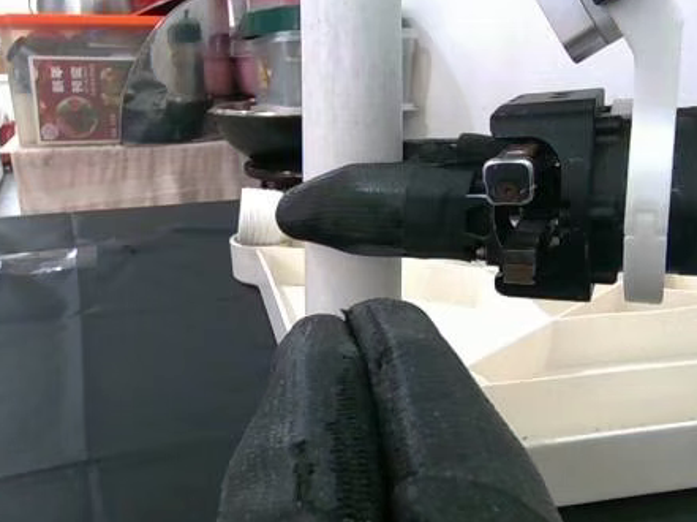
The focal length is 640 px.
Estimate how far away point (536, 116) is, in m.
0.175
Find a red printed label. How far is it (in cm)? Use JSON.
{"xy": [78, 89], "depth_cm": 121.4}
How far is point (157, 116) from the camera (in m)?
1.289
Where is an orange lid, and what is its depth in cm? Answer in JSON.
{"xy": [43, 18], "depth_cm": 117.6}
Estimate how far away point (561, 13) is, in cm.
16.7
